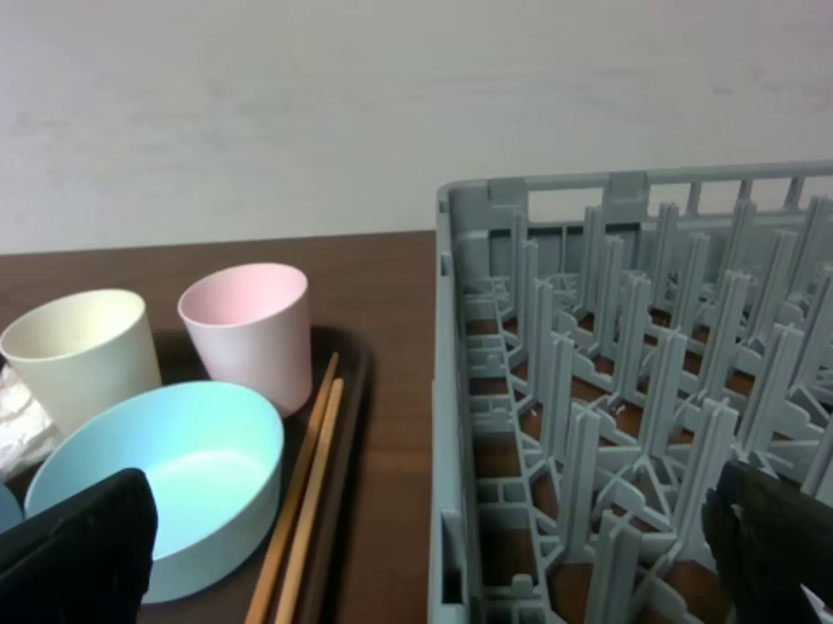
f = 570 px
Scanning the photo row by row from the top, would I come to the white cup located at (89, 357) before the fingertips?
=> Yes.
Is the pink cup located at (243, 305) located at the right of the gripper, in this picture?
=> No.
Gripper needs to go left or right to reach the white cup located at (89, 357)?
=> Left.
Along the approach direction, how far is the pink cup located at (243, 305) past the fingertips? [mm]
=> 271 millimeters.
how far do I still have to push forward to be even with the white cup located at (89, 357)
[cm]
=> 19.1 centimeters.
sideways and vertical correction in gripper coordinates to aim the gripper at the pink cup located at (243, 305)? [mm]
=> 121 millimeters to the left and 83 millimeters down.
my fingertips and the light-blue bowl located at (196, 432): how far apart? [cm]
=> 27.8 centimeters.
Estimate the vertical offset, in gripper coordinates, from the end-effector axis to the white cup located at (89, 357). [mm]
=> 78 millimeters down.
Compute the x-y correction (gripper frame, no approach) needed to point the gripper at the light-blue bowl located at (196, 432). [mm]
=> 136 millimeters to the left and 135 millimeters down.
